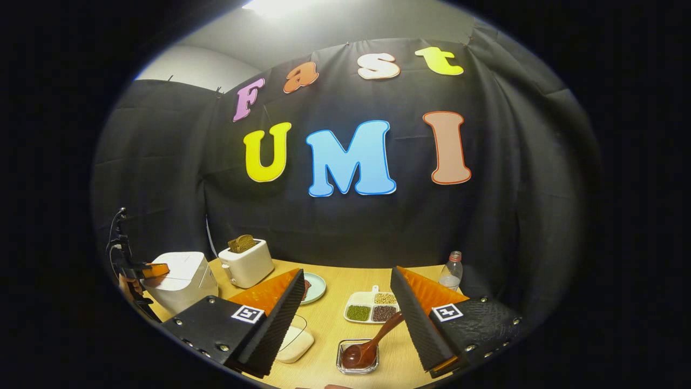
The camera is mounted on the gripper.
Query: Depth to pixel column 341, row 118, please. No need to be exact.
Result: 0.61 m
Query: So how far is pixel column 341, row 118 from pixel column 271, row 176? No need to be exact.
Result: 0.42 m
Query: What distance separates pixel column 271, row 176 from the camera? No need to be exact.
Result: 0.73 m
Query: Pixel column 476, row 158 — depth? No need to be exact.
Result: 0.47 m
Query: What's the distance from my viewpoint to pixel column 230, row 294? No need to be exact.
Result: 0.44 m
